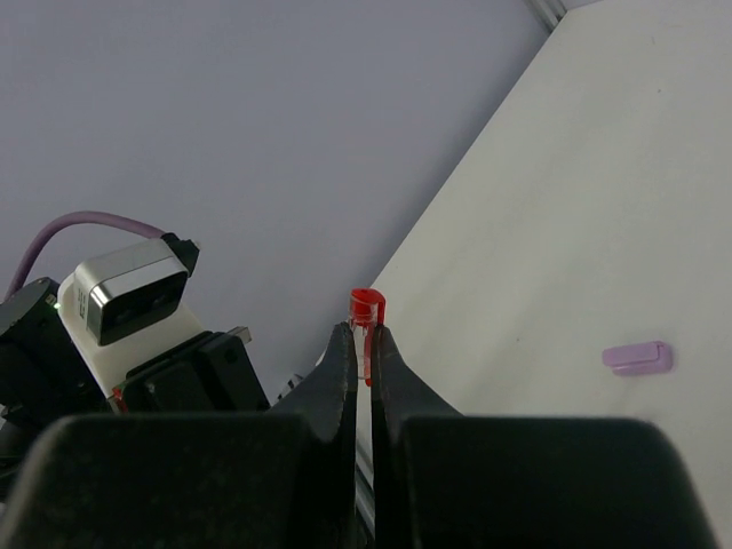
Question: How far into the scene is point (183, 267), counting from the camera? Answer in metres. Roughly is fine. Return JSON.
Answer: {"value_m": 0.21}

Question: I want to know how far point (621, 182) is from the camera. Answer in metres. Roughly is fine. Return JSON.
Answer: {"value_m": 0.46}

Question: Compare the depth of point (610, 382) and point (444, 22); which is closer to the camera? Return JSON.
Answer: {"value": "point (610, 382)"}

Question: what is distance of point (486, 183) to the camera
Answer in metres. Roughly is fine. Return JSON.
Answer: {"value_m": 0.63}

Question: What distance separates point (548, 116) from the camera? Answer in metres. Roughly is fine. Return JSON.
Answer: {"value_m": 0.61}

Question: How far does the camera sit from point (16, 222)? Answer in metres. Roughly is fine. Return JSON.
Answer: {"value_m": 0.54}

